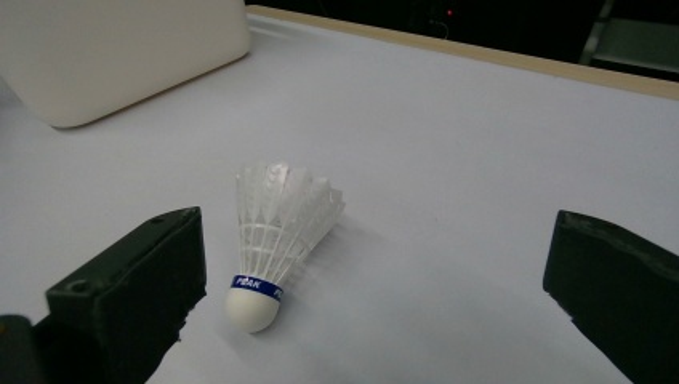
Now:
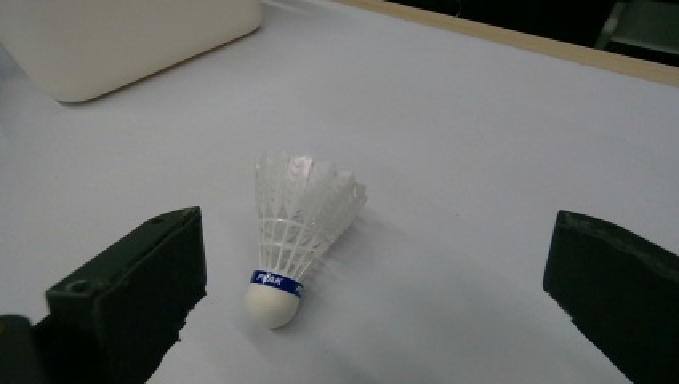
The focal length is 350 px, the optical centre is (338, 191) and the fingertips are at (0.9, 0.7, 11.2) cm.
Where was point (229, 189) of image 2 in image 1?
[214, 202]
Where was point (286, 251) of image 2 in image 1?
[264, 255]
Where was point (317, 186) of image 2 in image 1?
[294, 192]
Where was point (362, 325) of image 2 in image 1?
[342, 327]
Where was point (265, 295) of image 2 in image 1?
[244, 298]
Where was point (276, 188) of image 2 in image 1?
[254, 195]
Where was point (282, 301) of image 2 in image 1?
[262, 304]
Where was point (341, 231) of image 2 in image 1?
[320, 236]
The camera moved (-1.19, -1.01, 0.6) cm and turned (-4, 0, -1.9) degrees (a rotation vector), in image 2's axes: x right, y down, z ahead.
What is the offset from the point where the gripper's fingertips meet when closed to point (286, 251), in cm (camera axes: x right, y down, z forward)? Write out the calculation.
Match in image 1: (264, 255)
Lens distortion: small
With the camera's turn undone = (264, 255) rotated by (4, 0, 1.9) degrees = (263, 228)
Disparity in x = 263 - 286 = -23 px
Pixels from centre = 263 - 338 = -75 px
Depth = (focal length * move right - pixels from centre * move ahead) / disparity = (350 * (-1.19) - (-75) * 0.6) / (-23) = (-416.5 - (-45)) / (-23) = -371.5 / (-23) = 16.2 cm
Right of the camera = (x - centre x) * depth / focal length = (286 - 338) * 16.2 / 350 = -2.4 cm
Down from the camera = (y - centre y) * depth / focal length = (251 - 191) * 16.2 / 350 = 2.8 cm
From the fingertips = (right, down, depth) - fingertips = (-2.4, 2.8, 16.2) - (0.9, 0.7, 11.2) = (-3.3, 2.1, 5.0) cm
Would closing now pinch that exact spot? no
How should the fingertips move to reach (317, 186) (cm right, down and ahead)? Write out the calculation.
Match in image 1: (294, 192)
Lens distortion: small
With the camera's turn undone = (294, 192) rotated by (4, 0, 1.9) degrees = (294, 166)
Disparity in x = 294 - 317 = -23 px
Pixels from centre = 294 - 338 = -44 px
Depth = (focal length * move right - pixels from centre * move ahead) / disparity = (350 * (-1.19) - (-44) * 0.6) / (-23) = (-416.5 - (-26.4)) / (-23) = -390.1 / (-23) = 17.0 cm
Right of the camera = (x - centre x) * depth / focal length = (317 - 338) * 17.0 / 350 = -1.0 cm
Down from the camera = (y - centre y) * depth / focal length = (186 - 191) * 17.0 / 350 = -0.2 cm
From the fingertips = (right, down, depth) - fingertips = (-1.0, -0.2, 17.0) - (0.9, 0.7, 11.2) = (-1.9, -0.9, 5.8) cm
Would closing now pinch that exact spot? no
